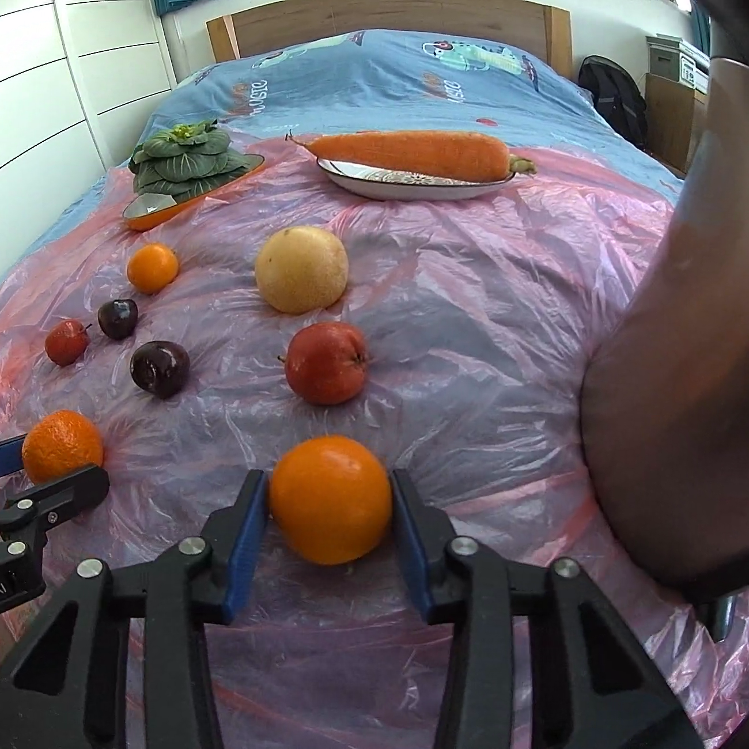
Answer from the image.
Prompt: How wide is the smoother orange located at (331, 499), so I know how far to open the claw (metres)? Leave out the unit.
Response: 0.037

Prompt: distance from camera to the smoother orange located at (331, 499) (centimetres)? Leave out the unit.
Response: 9.4

